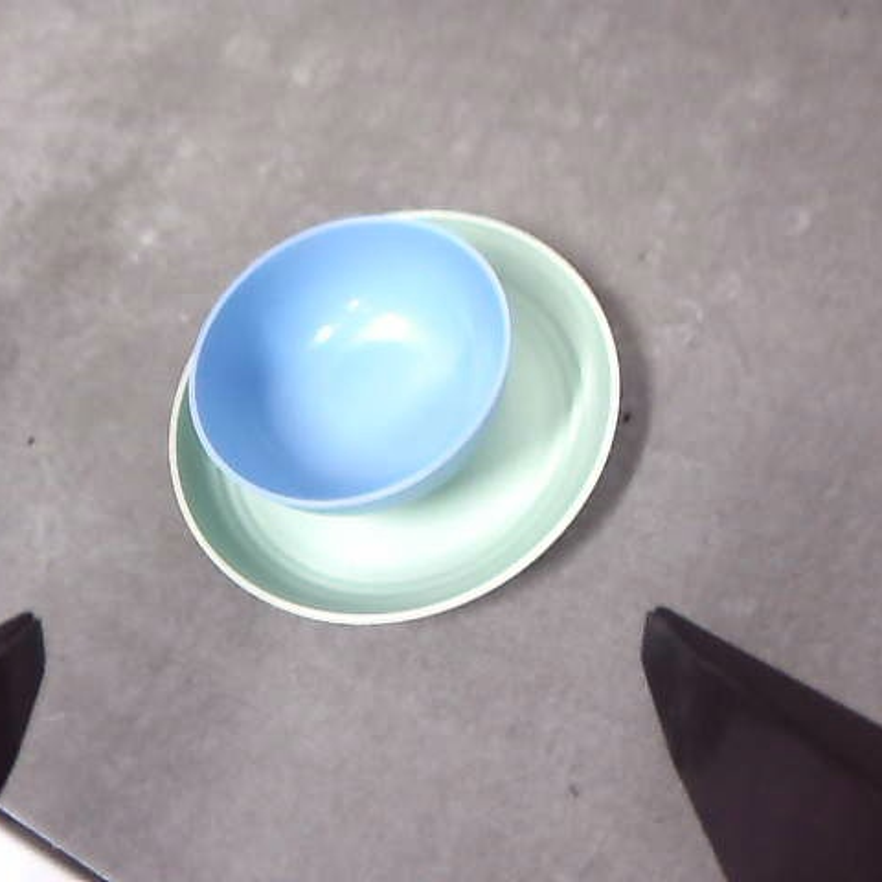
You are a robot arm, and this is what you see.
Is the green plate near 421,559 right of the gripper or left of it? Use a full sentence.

To grasp the green plate near 421,559, the jaws have to slide right.

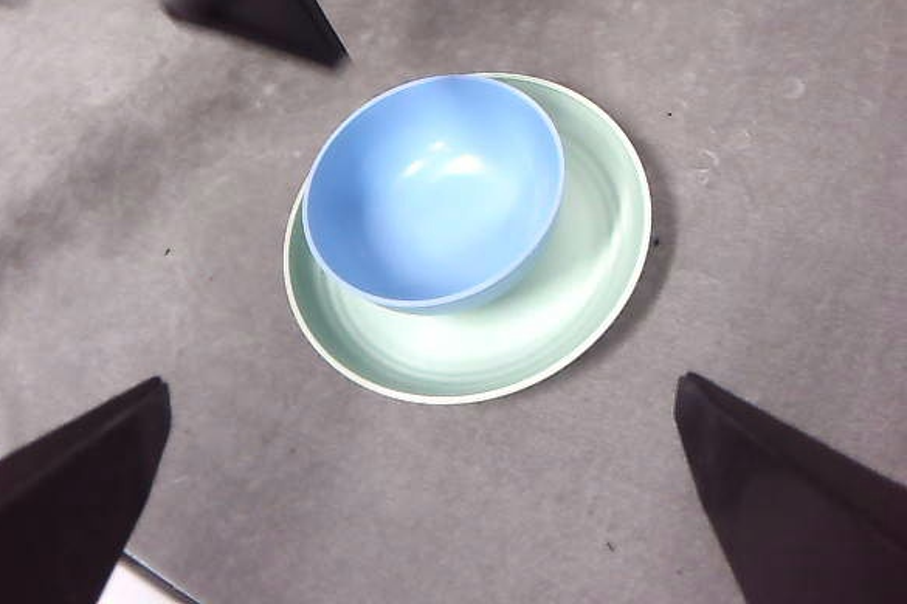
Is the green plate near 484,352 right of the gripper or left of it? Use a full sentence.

To grasp the green plate near 484,352, the jaws have to slide right.

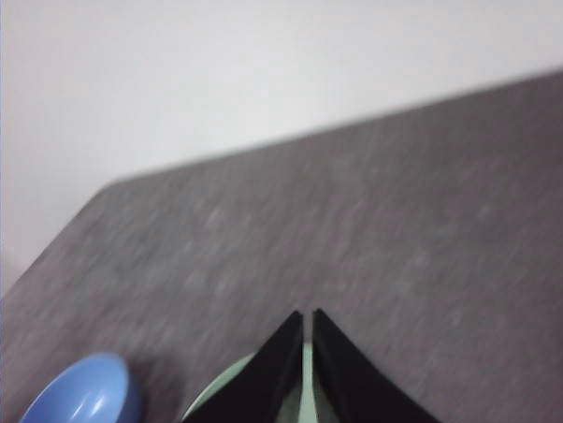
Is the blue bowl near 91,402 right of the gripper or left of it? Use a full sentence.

To grasp the blue bowl near 91,402, the jaws have to slide left.

